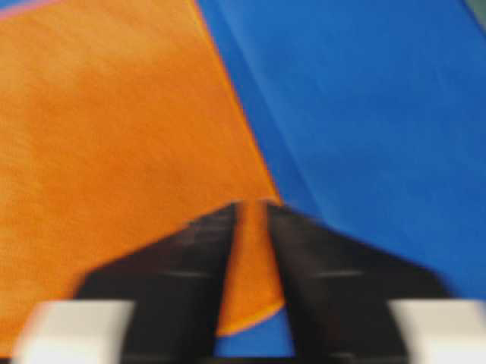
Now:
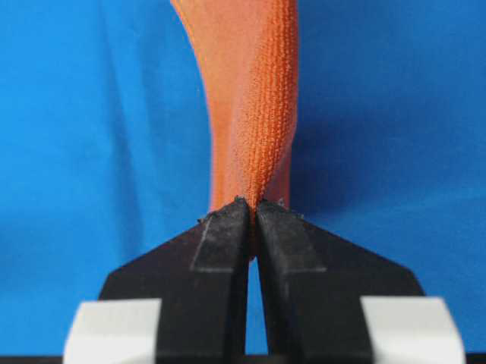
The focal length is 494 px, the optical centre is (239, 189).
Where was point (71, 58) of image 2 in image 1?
out of view
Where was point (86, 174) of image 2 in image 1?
out of view
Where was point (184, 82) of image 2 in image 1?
out of view
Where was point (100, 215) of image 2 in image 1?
out of view
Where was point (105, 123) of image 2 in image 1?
out of view
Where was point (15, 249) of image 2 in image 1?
out of view
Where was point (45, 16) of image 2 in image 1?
out of view
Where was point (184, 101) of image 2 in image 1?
out of view
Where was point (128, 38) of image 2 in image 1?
out of view
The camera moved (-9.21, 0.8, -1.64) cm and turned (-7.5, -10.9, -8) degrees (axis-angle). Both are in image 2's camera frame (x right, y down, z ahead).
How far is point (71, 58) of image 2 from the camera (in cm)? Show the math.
Match in image 1: out of view, so can't triangulate
Depth ≈ 38.3 cm
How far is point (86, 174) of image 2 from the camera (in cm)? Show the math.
Match in image 1: out of view, so can't triangulate
Depth ≈ 35.2 cm
